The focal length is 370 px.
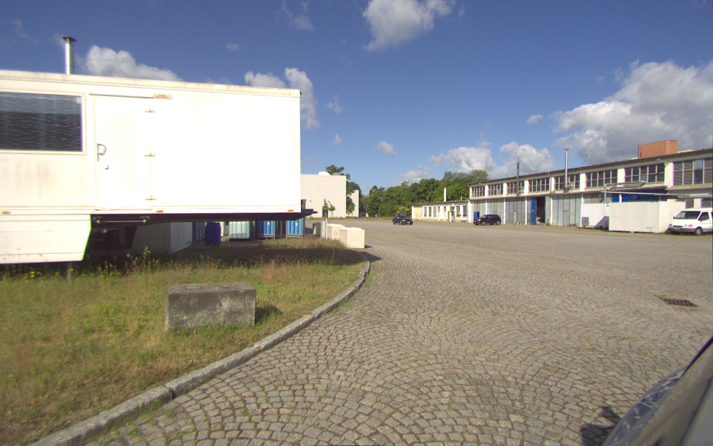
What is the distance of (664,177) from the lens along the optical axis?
38.1 m

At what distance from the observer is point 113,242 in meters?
8.54

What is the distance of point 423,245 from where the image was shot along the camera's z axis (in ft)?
61.2

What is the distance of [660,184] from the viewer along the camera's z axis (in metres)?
37.3

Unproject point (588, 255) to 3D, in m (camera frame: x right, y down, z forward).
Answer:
(8.77, 1.30, 13.68)

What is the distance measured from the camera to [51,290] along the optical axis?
574 cm

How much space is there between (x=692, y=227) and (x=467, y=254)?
26303mm

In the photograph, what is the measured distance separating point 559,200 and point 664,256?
41.9 m

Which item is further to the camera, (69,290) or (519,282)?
(519,282)

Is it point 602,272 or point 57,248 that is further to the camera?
point 602,272

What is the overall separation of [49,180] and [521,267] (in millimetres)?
11157

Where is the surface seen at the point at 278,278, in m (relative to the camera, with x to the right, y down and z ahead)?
(-1.47, 1.14, 7.40)

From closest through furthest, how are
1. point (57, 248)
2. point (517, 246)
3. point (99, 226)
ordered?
point (57, 248) < point (99, 226) < point (517, 246)

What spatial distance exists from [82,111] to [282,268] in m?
4.70

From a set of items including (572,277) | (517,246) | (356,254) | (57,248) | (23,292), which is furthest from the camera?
(517,246)

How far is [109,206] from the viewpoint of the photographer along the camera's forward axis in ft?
22.4

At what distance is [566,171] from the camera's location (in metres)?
49.2

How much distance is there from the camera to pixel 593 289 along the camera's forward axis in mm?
7493

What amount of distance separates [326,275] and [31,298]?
4.87 meters

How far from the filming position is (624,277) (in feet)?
30.1

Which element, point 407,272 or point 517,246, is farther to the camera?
point 517,246

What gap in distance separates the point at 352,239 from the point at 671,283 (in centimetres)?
1060

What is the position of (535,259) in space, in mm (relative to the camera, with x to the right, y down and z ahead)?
(6286, 1347, 12609)
